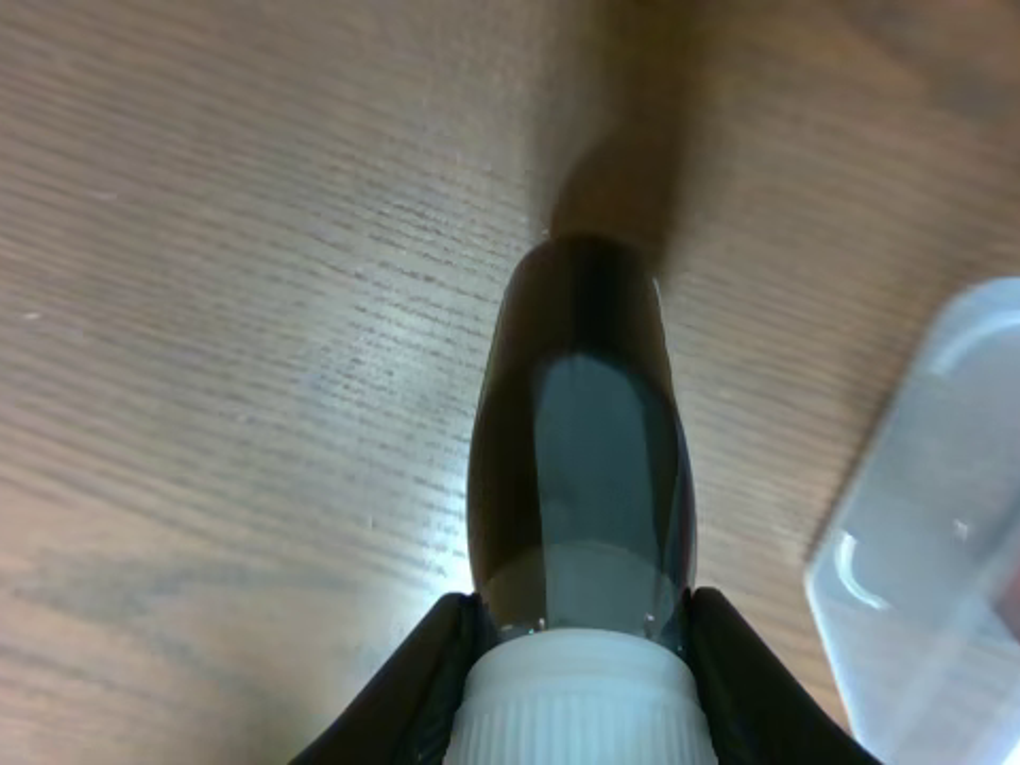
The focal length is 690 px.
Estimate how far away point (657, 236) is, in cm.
17.0
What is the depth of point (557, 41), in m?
0.152
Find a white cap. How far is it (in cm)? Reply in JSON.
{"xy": [581, 693], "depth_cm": 7.0}
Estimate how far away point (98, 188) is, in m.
0.168
